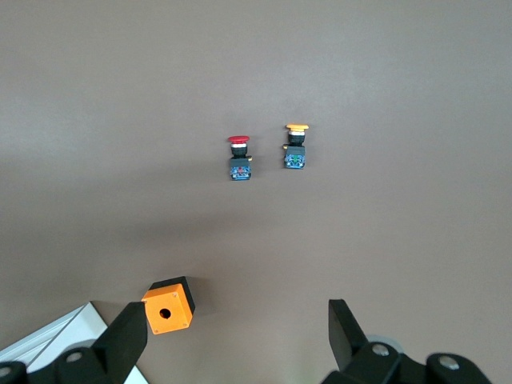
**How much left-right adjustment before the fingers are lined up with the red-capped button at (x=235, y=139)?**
Left: 24 millimetres.

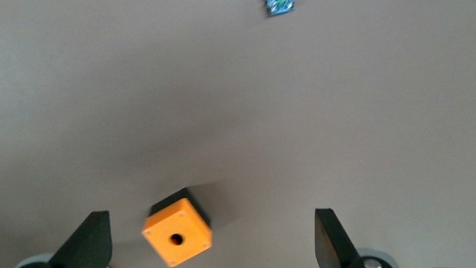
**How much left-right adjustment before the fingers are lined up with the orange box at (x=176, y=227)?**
Left: 73 millimetres.

